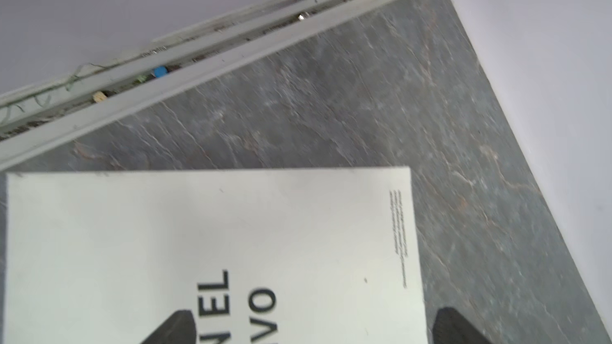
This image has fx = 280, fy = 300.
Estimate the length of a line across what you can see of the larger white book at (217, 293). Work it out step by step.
Real span ~ 22.4 cm
Opposite edges: (5, 293), (422, 293)
Span in the image = 422 - 5 = 417 px
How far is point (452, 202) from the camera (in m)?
0.30
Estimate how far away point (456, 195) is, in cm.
30.5
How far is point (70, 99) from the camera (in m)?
0.19
